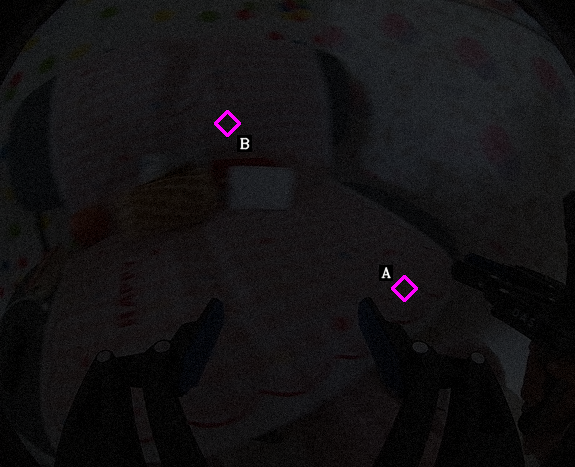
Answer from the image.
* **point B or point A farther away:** point B
